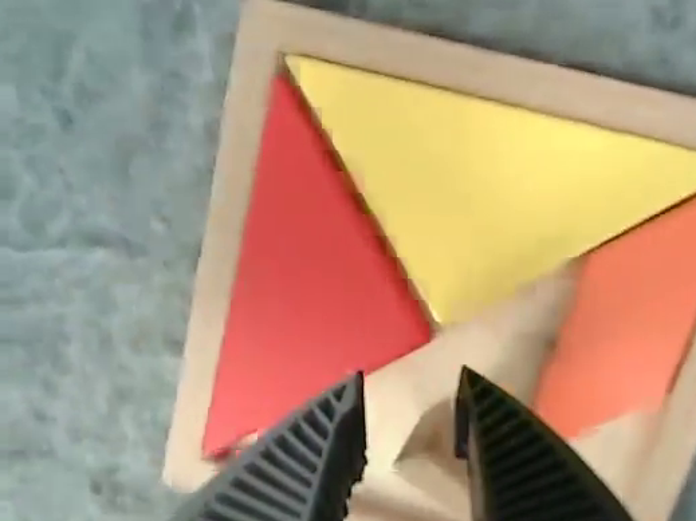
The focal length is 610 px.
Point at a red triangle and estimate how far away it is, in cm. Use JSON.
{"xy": [323, 308], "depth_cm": 13.8}
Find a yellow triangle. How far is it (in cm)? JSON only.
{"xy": [487, 193], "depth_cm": 12.7}
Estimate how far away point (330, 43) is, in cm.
12.5
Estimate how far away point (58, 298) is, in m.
0.16
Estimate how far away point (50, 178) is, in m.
0.15
